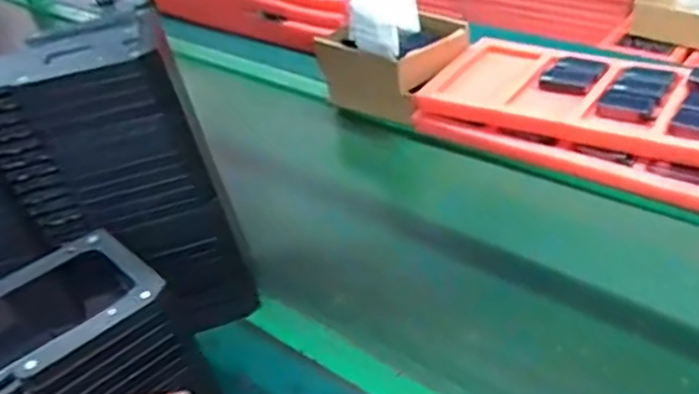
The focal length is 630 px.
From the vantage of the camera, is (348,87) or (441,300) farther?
(348,87)

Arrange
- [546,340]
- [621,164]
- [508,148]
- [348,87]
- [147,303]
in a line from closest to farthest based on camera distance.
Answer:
[147,303] → [546,340] → [621,164] → [508,148] → [348,87]

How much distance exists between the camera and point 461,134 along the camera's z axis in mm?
879

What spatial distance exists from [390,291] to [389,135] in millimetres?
358

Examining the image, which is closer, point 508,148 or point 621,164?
point 621,164

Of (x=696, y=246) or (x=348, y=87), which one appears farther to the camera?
(x=348, y=87)

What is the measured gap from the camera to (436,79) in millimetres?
924

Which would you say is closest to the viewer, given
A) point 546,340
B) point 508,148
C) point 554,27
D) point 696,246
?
point 546,340

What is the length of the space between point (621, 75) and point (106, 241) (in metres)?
0.69

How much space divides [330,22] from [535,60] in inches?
16.23

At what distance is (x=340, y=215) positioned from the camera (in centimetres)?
87.3

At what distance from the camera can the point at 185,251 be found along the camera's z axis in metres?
0.60

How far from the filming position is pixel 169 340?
18.70 inches

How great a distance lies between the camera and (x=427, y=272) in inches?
28.09

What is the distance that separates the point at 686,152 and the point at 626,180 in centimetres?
7.6

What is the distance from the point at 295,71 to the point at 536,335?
0.71 m

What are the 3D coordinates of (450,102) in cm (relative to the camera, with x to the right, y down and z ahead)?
(14.3, -13.2, 88.0)

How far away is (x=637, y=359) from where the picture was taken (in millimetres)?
540

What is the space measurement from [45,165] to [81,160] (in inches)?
1.10

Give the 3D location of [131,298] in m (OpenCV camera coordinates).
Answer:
(-0.147, 0.071, 0.458)

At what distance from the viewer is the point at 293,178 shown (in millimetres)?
964

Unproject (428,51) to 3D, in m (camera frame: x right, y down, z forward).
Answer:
(0.119, -0.212, 0.928)

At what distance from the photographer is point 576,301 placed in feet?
1.98
